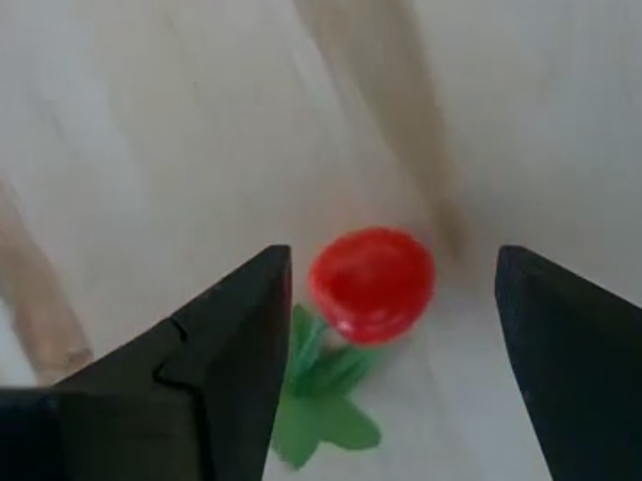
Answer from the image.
- What's the approach distance from the fingertips to the tomato (millimetres)? Return JSON.
- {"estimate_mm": 7}
